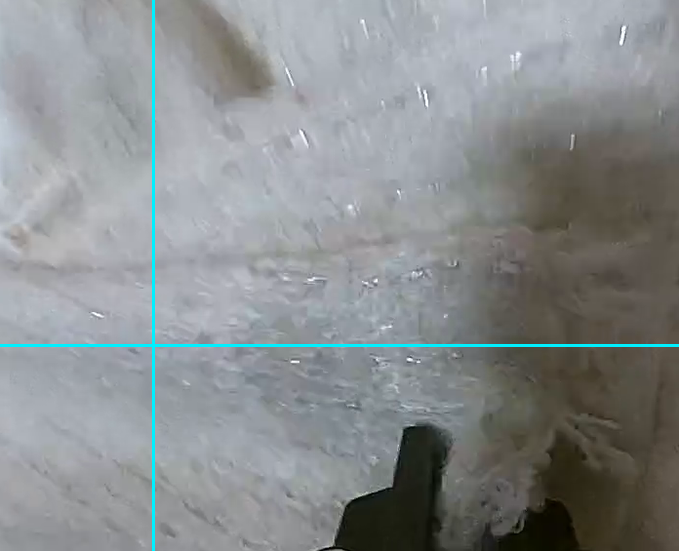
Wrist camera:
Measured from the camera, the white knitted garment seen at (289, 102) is 12.4 centimetres away.
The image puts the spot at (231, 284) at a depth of 12.3 centimetres.
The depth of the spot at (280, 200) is 12.1 centimetres.
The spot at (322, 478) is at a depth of 11.3 centimetres.
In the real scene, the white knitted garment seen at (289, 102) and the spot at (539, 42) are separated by 5.3 centimetres, point to point.
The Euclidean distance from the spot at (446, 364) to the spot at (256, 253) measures 4.5 centimetres.
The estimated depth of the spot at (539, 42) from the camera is 10.3 centimetres.
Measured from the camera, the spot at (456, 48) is 11.0 centimetres away.
